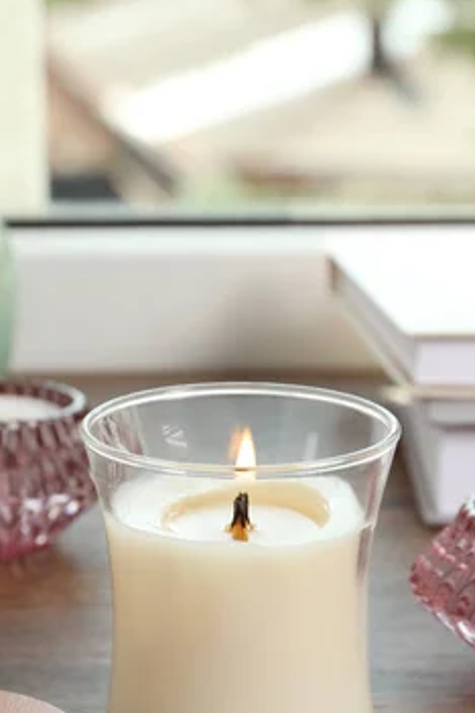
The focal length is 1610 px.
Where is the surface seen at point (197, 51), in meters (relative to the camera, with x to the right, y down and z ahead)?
(-0.10, -0.78, 4.13)

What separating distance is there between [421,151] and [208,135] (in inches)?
21.0

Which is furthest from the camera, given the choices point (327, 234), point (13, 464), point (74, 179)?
point (74, 179)

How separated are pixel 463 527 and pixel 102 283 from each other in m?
0.50

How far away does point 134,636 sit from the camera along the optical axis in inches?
19.3

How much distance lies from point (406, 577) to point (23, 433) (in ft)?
0.57

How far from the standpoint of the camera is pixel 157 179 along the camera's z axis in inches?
157

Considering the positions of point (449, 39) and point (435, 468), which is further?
point (449, 39)

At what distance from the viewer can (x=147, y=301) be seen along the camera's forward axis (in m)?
1.03

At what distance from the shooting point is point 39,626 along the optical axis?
0.63 metres

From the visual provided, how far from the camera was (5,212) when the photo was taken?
1.17 meters

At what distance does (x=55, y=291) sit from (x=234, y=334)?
0.39 feet

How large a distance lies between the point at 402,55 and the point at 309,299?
3.15 meters

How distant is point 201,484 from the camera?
473 millimetres

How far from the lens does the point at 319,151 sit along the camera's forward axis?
4.03m

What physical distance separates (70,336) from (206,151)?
121 inches

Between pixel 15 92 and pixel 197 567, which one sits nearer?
pixel 197 567

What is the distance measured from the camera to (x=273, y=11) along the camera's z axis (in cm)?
409

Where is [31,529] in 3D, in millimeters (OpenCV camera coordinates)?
(-88, 74, 690)

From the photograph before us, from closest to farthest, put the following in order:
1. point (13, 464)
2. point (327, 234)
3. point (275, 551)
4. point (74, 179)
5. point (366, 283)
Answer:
point (275, 551) < point (13, 464) < point (366, 283) < point (327, 234) < point (74, 179)

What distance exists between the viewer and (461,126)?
400 cm

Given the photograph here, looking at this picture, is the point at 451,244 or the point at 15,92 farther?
the point at 15,92

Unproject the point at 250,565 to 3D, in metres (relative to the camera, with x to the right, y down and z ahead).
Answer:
(0.00, 0.06, 0.46)
